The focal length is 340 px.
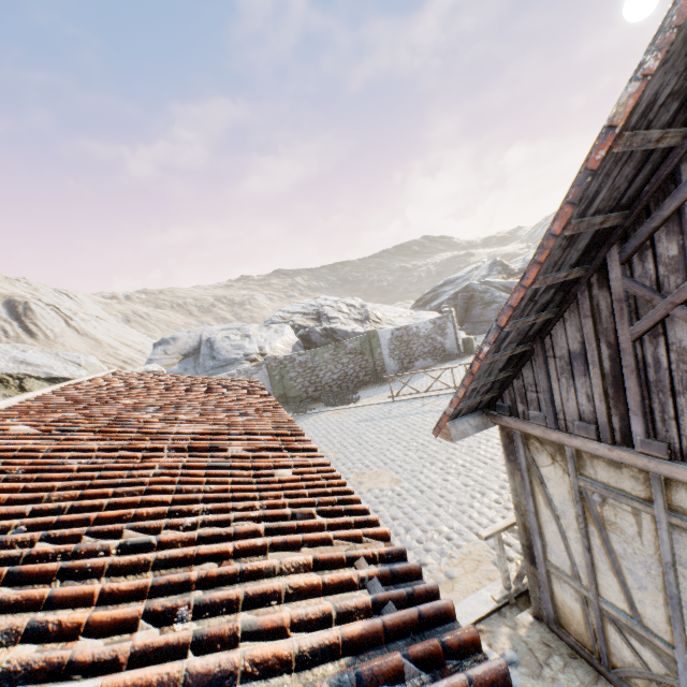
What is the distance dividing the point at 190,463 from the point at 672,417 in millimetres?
4123

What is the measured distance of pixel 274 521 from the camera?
260cm

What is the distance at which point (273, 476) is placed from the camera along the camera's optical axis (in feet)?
11.3

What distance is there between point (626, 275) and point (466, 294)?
31219 mm

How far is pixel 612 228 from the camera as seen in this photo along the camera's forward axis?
250 centimetres

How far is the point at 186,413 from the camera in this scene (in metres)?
5.70

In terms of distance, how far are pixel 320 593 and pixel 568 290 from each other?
2.93 m

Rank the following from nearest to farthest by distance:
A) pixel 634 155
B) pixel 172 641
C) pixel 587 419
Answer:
1. pixel 172 641
2. pixel 634 155
3. pixel 587 419

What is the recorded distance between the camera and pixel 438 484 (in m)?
8.61

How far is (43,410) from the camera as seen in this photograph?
5.00 m

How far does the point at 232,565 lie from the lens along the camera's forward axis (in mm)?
2088

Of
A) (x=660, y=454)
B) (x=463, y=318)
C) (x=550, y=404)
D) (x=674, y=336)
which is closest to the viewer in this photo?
(x=674, y=336)

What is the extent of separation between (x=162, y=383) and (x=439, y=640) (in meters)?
8.55

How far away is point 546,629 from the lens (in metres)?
4.61

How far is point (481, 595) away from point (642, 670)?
207 centimetres

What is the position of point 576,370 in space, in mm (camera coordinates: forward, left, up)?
(3111, -2115, -248)

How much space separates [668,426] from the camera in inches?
100

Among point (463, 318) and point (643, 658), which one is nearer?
point (643, 658)

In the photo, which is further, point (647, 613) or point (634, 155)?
point (647, 613)

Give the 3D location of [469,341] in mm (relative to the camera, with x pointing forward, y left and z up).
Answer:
(22781, -8365, 107)

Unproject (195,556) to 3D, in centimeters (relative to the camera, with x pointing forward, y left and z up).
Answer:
(206, 88, -128)

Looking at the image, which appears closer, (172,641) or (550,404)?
(172,641)

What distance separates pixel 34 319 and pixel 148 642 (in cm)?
4569
